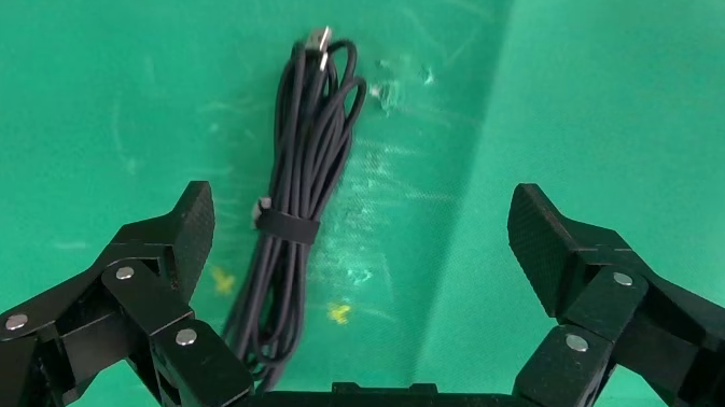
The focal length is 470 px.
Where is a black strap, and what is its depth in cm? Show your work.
Position in the image: (282, 226)
Endpoints: (258, 218), (316, 235)
Apparent size = √((316 - 258)² + (235 - 218)²) = 60 px
True size ≈ 2.8 cm
Distance from the camera = focal length × true size / apparent size = 470 × 2.8 / 60 = 21.9 cm
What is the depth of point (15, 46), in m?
0.243
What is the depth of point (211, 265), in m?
0.249
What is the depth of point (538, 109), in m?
0.228
